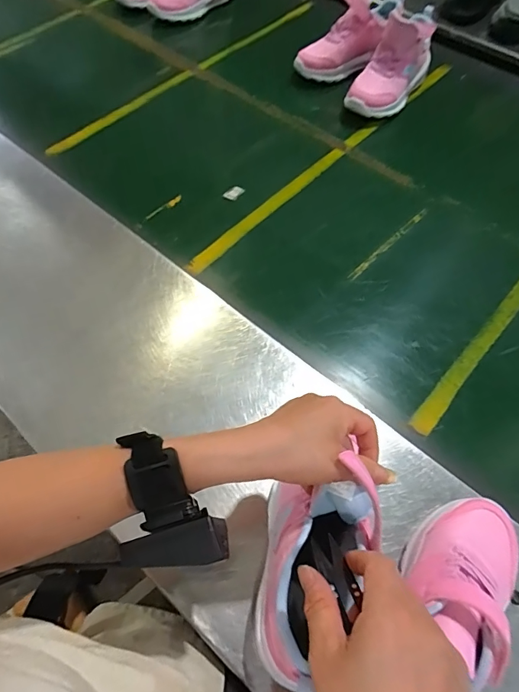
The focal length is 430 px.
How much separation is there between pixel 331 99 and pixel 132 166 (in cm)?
37.3

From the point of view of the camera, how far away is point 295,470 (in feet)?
0.950

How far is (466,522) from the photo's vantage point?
1.206 ft

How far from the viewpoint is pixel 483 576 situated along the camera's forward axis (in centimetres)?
33.4

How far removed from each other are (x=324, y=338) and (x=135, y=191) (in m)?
0.463

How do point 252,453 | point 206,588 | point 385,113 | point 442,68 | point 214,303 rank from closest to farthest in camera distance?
point 252,453, point 206,588, point 214,303, point 385,113, point 442,68

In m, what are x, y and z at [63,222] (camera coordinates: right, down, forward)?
(-0.273, -0.171, 0.600)

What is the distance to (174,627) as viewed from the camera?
1.294 ft

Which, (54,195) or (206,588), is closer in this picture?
(206,588)

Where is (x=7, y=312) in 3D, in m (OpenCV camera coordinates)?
(-0.332, -0.043, 0.561)

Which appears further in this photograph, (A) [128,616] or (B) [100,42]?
(B) [100,42]

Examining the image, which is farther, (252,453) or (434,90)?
(434,90)

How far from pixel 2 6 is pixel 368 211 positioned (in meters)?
1.002

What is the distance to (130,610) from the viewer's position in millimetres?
407

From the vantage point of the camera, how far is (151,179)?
77.7 cm

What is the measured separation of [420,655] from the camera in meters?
0.209

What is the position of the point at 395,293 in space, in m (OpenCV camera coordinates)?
(0.178, -0.068, 0.580)

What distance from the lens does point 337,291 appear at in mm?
576

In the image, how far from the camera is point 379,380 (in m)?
0.513

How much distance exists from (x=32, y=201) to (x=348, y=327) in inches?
18.79

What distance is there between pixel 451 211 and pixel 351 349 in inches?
10.93

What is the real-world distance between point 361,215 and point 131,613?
57.0cm

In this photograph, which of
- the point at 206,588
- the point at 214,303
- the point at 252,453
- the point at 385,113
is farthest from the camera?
the point at 385,113
